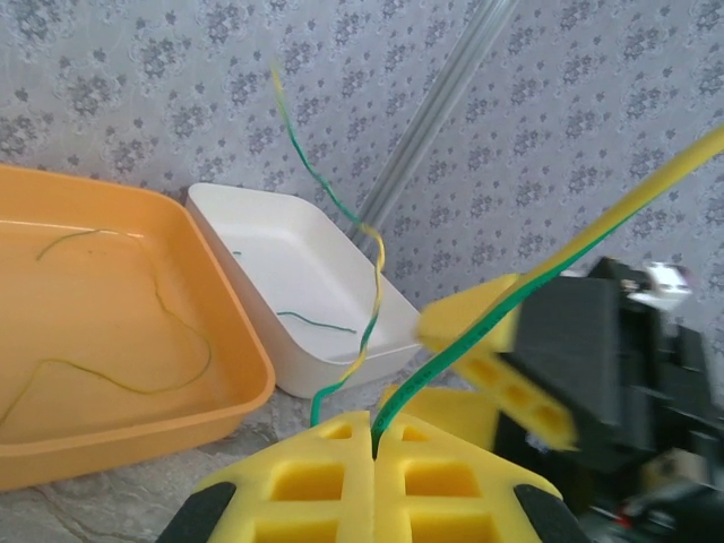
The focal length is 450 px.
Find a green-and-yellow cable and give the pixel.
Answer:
[371, 324]

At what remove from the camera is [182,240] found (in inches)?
22.21

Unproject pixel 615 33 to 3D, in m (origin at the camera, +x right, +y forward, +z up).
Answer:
(0.372, 0.656, 0.357)

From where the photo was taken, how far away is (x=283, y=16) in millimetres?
567

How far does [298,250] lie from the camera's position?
79.2 centimetres

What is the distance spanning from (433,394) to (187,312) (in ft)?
1.278

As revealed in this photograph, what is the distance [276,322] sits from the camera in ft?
1.587

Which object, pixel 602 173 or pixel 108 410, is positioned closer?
pixel 108 410

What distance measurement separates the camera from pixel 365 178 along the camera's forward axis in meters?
0.879

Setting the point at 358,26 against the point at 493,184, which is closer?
the point at 358,26

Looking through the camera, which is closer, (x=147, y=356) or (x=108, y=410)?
(x=108, y=410)

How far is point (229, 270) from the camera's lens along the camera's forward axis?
534mm

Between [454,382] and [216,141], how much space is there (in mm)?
510

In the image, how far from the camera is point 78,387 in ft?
1.264

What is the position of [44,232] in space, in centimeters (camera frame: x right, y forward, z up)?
(-37.2, 50.6, 4.6)

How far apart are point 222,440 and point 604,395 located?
15.05 inches

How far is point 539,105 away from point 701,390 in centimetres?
68.9

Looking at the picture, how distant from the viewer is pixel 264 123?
654 millimetres
